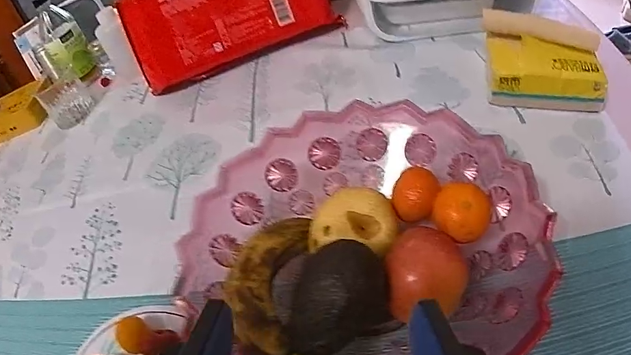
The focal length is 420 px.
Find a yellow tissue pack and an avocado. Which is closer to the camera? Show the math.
Yellow tissue pack: at (530, 72), depth ≈ 38.0 cm
Avocado: at (340, 297), depth ≈ 24.6 cm
Depths: 24.6 < 38.0
Closer: avocado
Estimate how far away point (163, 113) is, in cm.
54.9
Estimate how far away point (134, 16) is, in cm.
49.2
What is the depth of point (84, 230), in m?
0.443
